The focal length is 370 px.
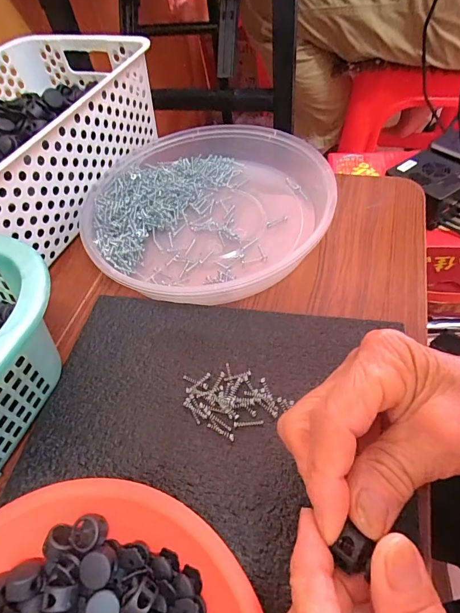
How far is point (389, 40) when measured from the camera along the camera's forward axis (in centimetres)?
62.8

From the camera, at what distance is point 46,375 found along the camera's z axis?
26.1cm

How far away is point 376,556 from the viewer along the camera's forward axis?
0.446 feet

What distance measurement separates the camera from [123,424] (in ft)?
0.837

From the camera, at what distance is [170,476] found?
234mm

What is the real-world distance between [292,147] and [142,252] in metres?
0.191

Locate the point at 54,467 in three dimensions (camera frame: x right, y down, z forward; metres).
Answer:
(-0.116, 0.106, 0.243)

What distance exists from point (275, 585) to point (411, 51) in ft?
2.558

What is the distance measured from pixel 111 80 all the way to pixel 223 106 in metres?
0.292

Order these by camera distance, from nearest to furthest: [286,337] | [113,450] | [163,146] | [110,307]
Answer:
[113,450] → [286,337] → [110,307] → [163,146]

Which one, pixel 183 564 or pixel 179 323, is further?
pixel 179 323

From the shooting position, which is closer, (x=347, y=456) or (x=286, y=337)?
(x=347, y=456)

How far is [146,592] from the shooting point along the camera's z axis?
0.579 ft

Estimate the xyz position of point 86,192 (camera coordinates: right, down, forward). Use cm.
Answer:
(-14.5, -11.5, 37.2)

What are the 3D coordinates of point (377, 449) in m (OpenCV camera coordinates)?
(0.064, 0.062, 0.165)

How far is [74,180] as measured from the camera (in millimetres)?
352

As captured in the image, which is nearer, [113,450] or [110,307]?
[113,450]

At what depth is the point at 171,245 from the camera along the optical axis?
1.188 feet

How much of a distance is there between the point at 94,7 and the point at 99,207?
0.623 meters

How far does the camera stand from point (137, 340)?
0.971ft

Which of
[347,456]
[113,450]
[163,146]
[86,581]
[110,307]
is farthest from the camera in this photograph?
[163,146]

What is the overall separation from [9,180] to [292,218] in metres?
0.246

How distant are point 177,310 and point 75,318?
97 mm
